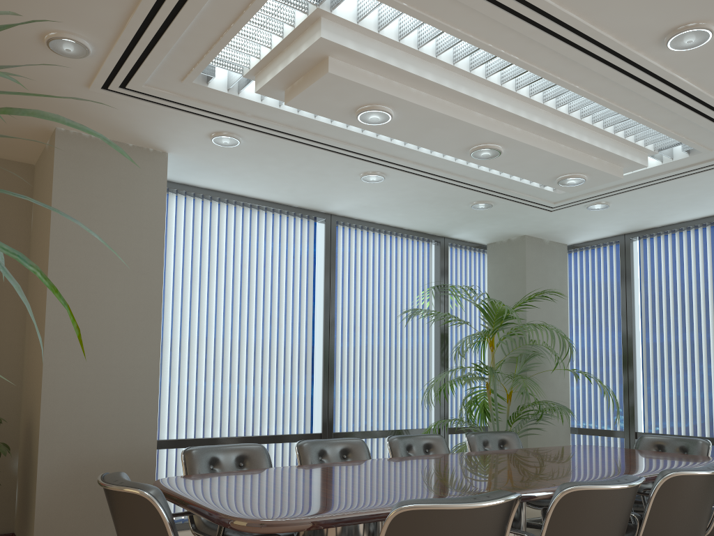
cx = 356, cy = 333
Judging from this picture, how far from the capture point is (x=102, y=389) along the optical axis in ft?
14.4

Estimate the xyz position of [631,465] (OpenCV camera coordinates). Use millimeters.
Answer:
(1843, 888, 4130)

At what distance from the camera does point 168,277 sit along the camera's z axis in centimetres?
547

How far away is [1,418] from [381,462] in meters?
2.72

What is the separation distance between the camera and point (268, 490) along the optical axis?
3002mm

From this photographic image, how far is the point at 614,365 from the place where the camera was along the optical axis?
7276mm

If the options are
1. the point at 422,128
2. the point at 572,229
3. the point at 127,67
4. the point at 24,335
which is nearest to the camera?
the point at 127,67

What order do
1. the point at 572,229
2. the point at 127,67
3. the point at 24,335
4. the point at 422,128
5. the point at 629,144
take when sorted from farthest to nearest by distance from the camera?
the point at 572,229, the point at 24,335, the point at 629,144, the point at 422,128, the point at 127,67

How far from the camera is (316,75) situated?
10.6 feet

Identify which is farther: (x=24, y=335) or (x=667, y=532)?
(x=24, y=335)

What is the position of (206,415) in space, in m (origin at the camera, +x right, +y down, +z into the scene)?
(-1.37, 0.75, 5.59)

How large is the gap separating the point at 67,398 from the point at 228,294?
193 centimetres

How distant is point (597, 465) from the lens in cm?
415

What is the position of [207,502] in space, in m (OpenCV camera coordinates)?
(-0.66, 0.74, 2.70)

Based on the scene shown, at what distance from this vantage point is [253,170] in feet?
16.8

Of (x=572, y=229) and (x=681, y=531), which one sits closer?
(x=681, y=531)

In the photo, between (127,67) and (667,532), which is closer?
(667,532)

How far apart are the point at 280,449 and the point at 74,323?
18.0ft

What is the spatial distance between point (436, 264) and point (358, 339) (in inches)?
57.5

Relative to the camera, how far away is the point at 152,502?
241 centimetres

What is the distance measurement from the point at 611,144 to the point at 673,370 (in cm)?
331

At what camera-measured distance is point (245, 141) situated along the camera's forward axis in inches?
178

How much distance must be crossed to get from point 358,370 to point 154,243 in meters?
2.74
